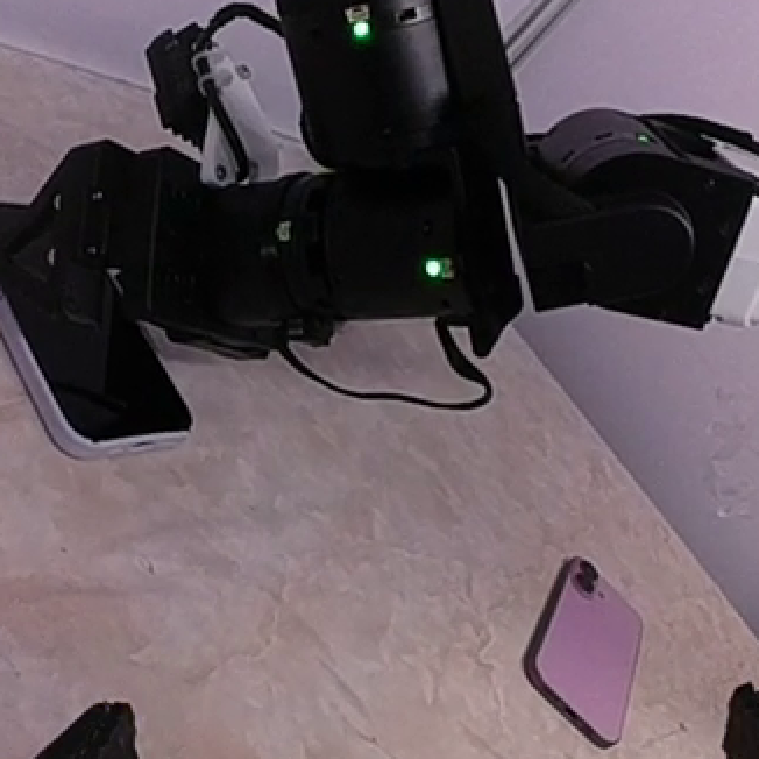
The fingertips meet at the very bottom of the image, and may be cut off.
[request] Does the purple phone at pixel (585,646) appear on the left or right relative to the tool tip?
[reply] right
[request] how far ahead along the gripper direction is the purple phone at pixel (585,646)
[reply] Estimated 27.3 centimeters.
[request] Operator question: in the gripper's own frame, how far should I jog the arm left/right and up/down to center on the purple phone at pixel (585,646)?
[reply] Move 9.7 centimeters to the right and 28.2 centimeters down.
